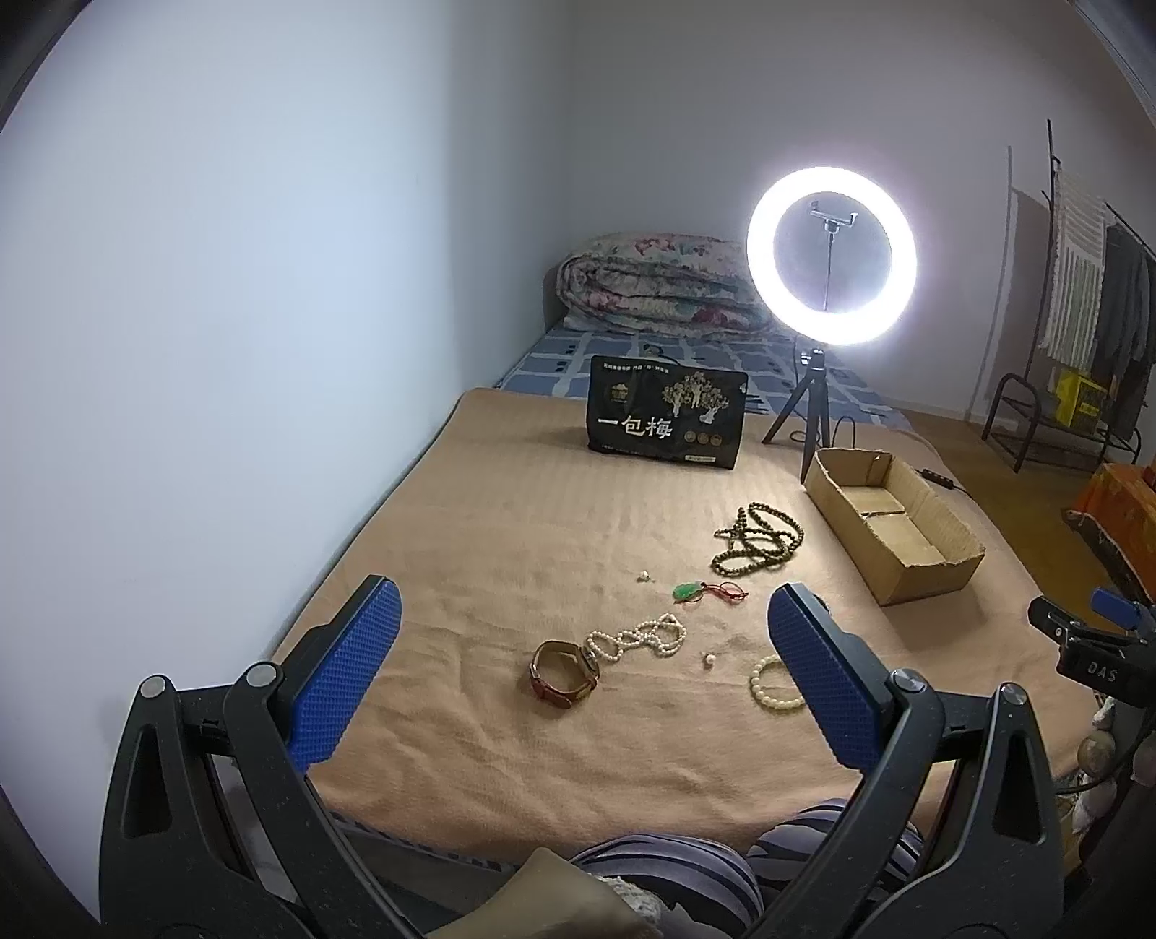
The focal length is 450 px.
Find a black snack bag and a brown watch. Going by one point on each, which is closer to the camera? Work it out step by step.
Black snack bag: at (656, 409), depth ~ 65.9 cm
Brown watch: at (555, 695), depth ~ 33.0 cm
Compare the depths: 33.0 < 65.9
Closer to the camera: brown watch
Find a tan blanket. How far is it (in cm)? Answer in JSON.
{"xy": [515, 539], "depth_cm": 51.4}
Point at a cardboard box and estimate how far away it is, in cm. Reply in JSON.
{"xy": [909, 546], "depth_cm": 47.9}
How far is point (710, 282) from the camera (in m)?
1.280
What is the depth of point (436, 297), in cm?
67.9
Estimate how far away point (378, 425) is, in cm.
56.5
